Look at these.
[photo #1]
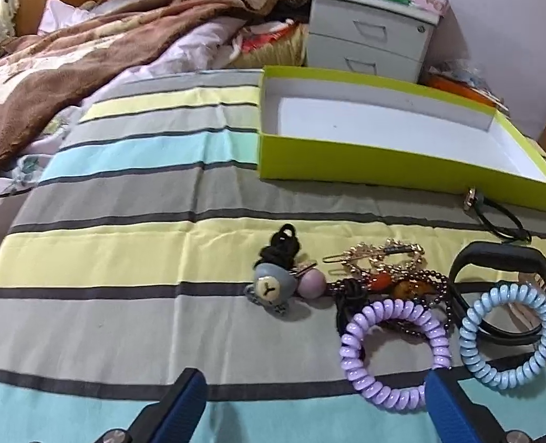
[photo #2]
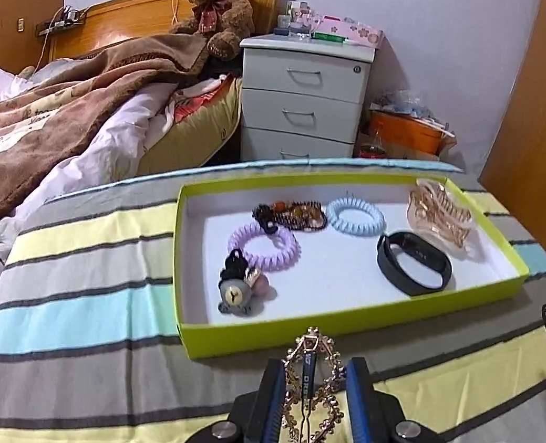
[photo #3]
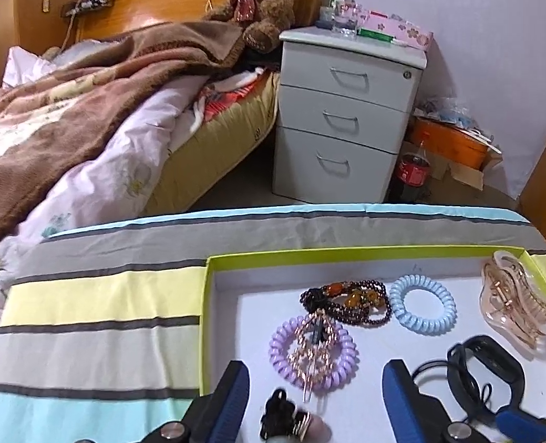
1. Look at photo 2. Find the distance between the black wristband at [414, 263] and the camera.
about 25.3 centimeters
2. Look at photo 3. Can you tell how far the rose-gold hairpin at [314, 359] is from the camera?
about 17.6 centimeters
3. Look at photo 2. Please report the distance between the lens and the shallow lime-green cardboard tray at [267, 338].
about 17.9 centimeters
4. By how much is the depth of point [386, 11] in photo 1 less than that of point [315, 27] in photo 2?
27.4 centimeters
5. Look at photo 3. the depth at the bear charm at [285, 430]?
about 13.6 centimeters
